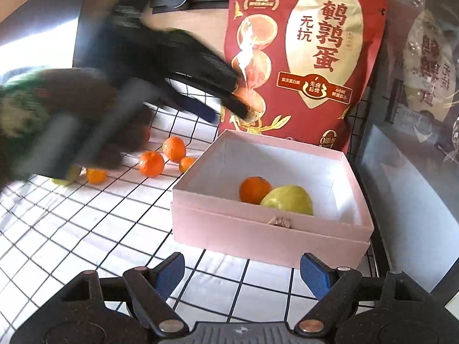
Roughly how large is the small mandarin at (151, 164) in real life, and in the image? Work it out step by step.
True size ≈ 4.2 cm
Endpoints: (151, 150), (151, 177)
Size in pixels = 177 − 150 = 27 px
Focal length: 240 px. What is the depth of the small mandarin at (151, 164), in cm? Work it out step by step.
Distance = focal length × true size ÷ size in pixels = 240 × 4.2 ÷ 27 = 37.3 cm
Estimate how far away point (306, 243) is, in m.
0.215
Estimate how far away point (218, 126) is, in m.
0.467
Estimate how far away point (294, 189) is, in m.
0.251
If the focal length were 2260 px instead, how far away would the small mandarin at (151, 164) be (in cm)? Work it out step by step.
Distance = focal length × true size ÷ size in pixels = 2260 × 4.2 ÷ 27 = 351.6 cm
